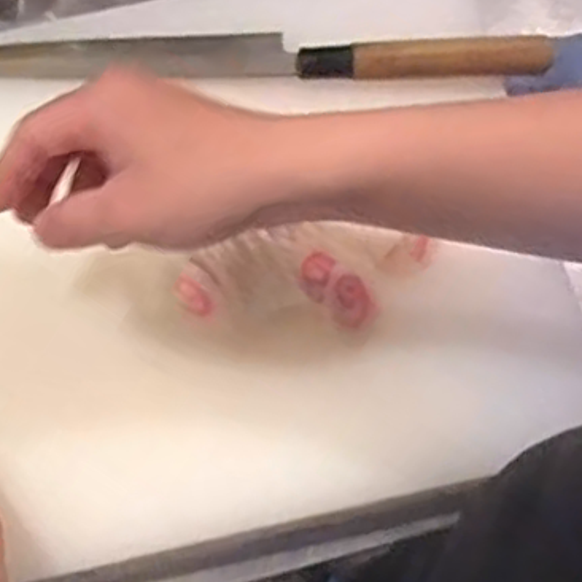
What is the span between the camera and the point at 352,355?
48.7cm

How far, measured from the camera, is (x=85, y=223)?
1.199 feet

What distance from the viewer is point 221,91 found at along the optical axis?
0.51 meters

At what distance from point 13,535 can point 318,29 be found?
316 mm

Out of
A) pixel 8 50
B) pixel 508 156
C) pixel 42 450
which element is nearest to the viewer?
pixel 508 156

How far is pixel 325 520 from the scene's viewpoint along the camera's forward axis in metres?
0.47

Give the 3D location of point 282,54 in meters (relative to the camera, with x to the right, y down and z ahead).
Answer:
(-0.005, -0.131, 0.521)

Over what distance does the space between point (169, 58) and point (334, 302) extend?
168 millimetres

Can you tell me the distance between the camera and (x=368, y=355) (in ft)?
1.60

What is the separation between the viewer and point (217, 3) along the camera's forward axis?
1.750 ft

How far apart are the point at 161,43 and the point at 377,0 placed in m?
0.12

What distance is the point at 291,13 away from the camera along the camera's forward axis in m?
0.53

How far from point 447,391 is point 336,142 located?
18.2 centimetres

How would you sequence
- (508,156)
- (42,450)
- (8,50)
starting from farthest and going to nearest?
(8,50)
(42,450)
(508,156)

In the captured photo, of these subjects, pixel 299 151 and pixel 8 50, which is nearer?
pixel 299 151

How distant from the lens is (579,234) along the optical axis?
1.229 feet

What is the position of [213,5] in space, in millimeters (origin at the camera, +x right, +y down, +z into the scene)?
(-44, -163, 534)

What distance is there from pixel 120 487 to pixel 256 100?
219 mm

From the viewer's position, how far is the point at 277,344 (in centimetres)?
48.0

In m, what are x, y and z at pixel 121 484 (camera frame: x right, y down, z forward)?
(-0.085, 0.097, 0.459)

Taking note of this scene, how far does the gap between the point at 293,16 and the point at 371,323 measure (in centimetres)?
17.9

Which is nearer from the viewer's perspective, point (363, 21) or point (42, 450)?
point (42, 450)
